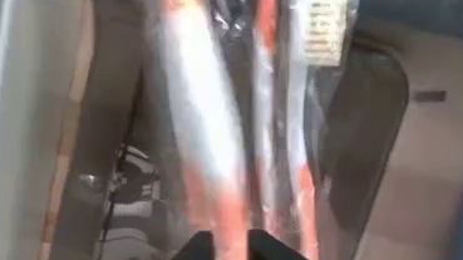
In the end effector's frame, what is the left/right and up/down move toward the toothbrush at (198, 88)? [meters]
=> Move 0.010 meters to the left and 0.037 meters up.
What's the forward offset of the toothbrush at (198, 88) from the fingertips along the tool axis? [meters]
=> Roughly 0.026 meters ahead of the tips.
